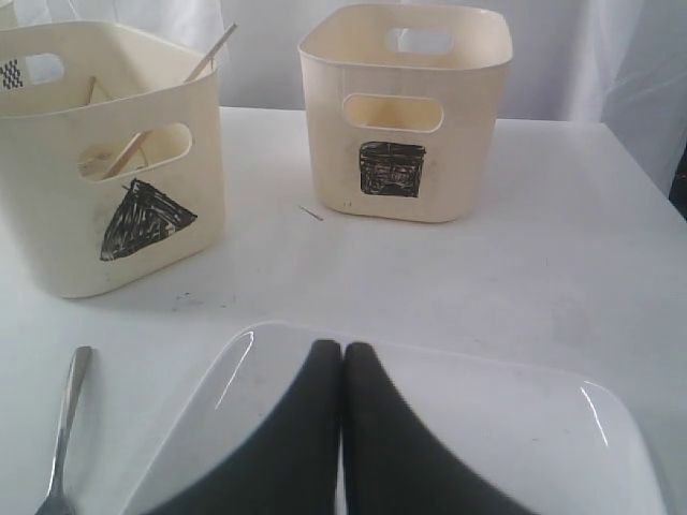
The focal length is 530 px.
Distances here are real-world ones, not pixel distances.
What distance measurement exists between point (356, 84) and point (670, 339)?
0.293m

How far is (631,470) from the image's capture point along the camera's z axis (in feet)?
0.942

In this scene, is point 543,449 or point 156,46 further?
point 156,46

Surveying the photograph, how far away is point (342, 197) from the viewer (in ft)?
1.653

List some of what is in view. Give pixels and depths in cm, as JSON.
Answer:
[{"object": "plate", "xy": [483, 420], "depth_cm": 31.6}]

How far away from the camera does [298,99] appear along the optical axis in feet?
2.624

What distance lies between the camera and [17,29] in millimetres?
499

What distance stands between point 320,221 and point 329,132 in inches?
3.58

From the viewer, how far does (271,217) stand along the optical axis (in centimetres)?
51.6

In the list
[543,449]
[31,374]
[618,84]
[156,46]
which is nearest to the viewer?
[543,449]

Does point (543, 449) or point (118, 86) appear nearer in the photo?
point (543, 449)

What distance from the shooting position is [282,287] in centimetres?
42.6

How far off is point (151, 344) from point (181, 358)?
2.9 cm

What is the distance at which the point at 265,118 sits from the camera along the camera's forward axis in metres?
0.737

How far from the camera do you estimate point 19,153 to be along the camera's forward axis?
12.83 inches

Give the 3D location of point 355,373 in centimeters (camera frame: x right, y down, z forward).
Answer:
(0.3, 2.5, 9.9)

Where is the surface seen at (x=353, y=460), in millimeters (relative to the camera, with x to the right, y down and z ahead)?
(2, 35, 83)

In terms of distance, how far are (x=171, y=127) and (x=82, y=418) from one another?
0.772 ft
